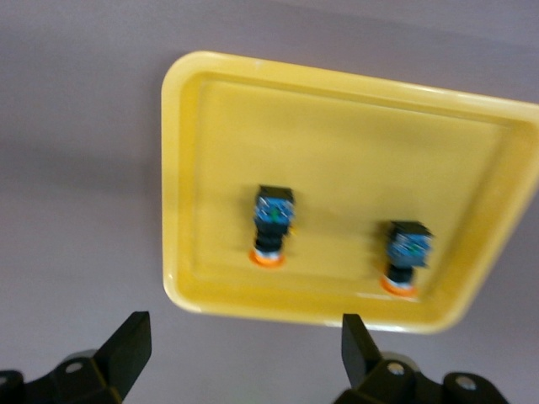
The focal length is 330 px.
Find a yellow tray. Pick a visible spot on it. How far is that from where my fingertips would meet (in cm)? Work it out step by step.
Where the fingertips would meet: at (250, 321), depth ≈ 16.4 cm
Yellow tray: at (336, 125), depth ≈ 29.8 cm
Forward = object depth - fingertip depth = 29.8 - 16.4 = 13.4 cm
Right of the fingertips ≈ 7.0 cm
Down from the fingertips ≈ -13.1 cm
Distance = sqrt(forward^2 + right^2 + down^2) = sqrt(13.4^2 + 7.0^2 + (-13.1)^2) = 20.0 cm
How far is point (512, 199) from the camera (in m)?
0.301
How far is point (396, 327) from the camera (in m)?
0.375
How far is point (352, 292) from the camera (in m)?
0.387
